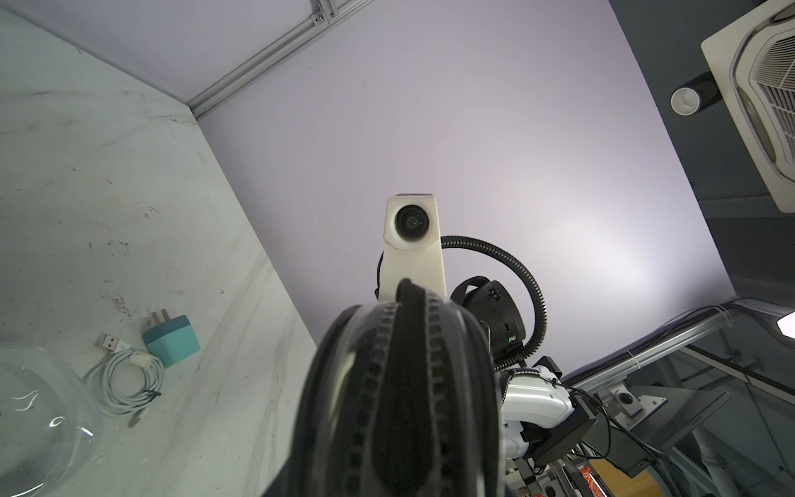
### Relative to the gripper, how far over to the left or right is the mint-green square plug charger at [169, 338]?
0.251m left

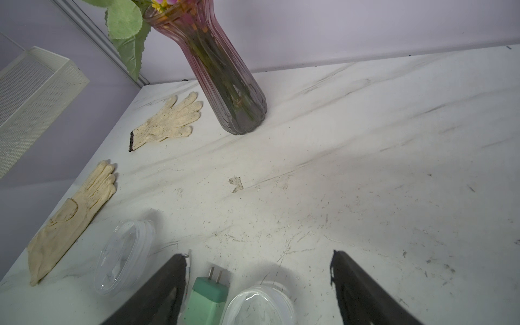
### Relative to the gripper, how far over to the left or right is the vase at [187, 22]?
0.083m left

